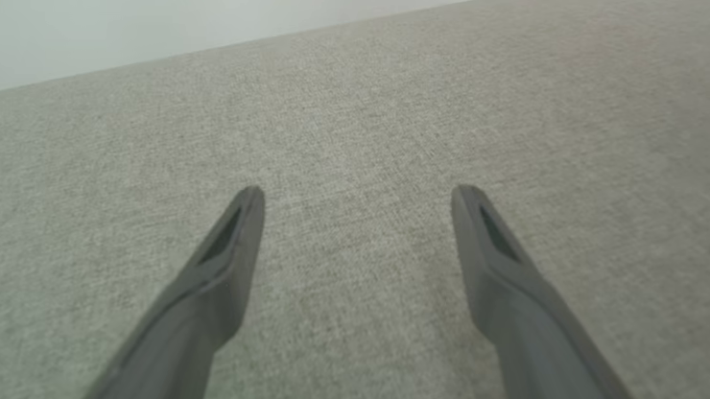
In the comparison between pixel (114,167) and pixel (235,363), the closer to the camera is pixel (235,363).
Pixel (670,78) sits 187 millimetres from the camera.
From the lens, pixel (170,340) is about 69 millimetres away.
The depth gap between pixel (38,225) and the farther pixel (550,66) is 56 millimetres.
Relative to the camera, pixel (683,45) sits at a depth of 213 millimetres.
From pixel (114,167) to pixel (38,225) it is 33 millimetres.
